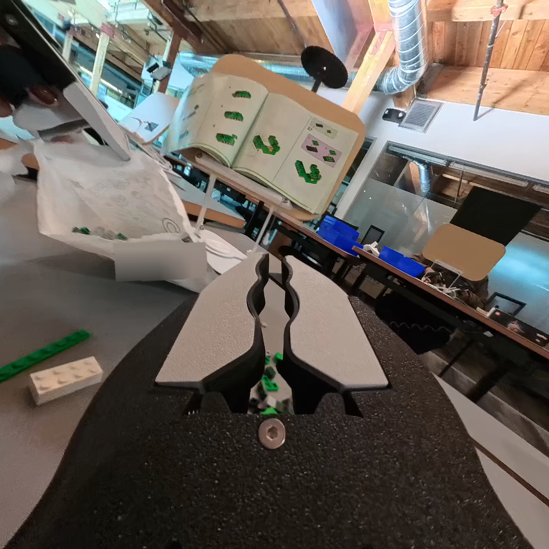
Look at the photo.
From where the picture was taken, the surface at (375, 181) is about 376 centimetres away.
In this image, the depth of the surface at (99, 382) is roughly 16 centimetres.
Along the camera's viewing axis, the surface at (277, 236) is 315 centimetres out.
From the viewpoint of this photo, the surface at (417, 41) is 213 centimetres away.
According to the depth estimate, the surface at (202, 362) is 7 centimetres from the camera.
